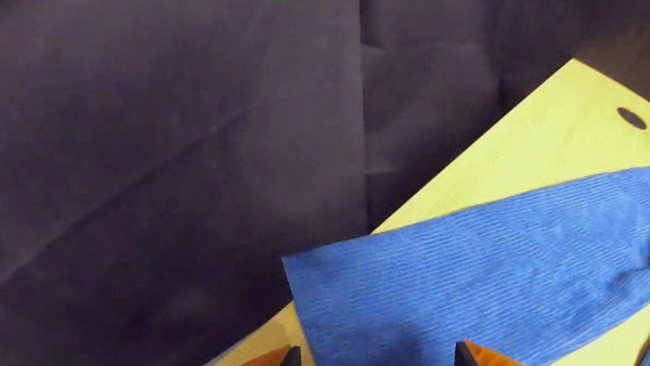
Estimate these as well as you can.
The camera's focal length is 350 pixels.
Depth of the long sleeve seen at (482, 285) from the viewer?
21.3 centimeters
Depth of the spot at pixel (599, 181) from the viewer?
26.7 centimeters
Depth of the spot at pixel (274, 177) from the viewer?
53.0 centimeters
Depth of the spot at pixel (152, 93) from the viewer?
35.1 centimeters
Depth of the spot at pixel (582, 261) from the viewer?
21.4 centimeters
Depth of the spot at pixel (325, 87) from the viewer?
48.9 centimeters
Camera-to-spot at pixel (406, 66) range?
54.0 centimeters
